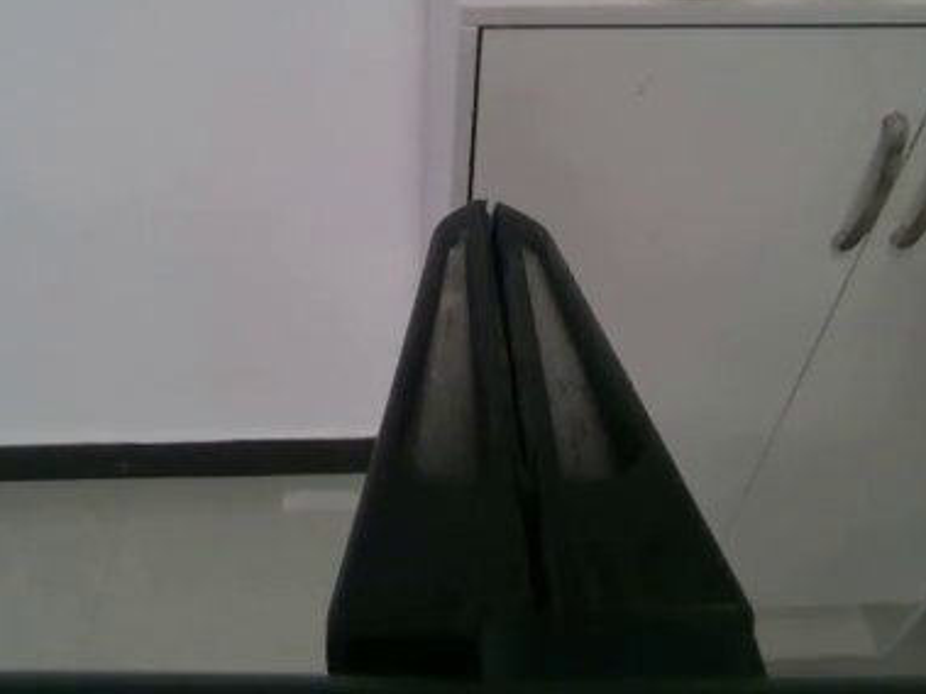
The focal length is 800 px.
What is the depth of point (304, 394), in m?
0.884
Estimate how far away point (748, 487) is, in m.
0.612
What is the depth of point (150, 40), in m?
0.628
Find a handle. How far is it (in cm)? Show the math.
Position in the image: (880, 179)
Edges: (847, 249), (904, 117)
Span in the image = √((904 - 847)² + (249 - 117)²) = 144 px
True span ≈ 8.0 cm
Distance = focal length · true span / span in the image = 800 · 8.0 / 144 = 44.4 cm
